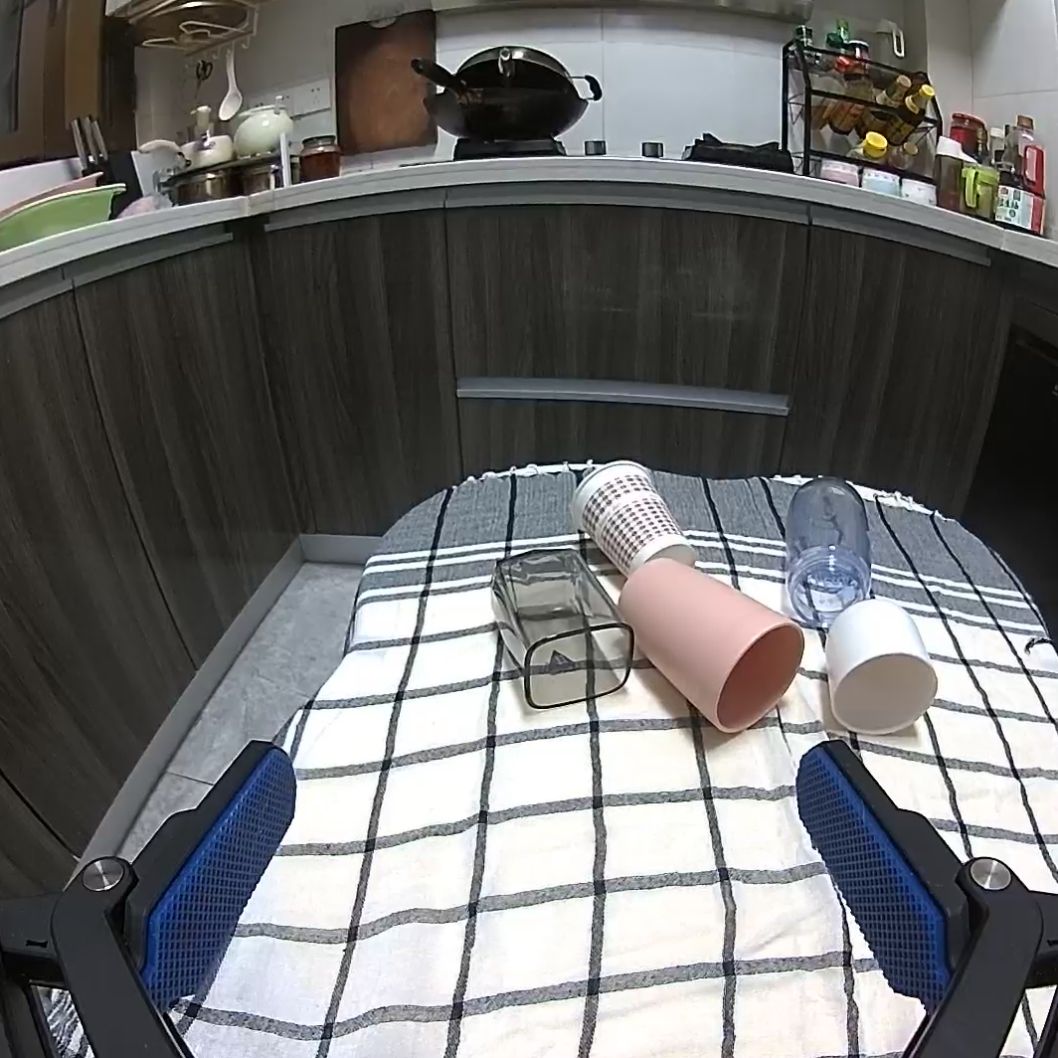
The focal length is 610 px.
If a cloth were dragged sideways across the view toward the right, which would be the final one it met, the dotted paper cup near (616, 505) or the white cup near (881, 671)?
The white cup.
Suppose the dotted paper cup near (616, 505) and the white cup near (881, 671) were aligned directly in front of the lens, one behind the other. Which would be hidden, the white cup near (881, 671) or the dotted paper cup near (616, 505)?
The dotted paper cup.
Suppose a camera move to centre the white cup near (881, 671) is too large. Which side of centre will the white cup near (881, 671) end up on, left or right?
Left.
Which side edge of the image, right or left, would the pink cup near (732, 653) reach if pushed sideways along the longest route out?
Left.
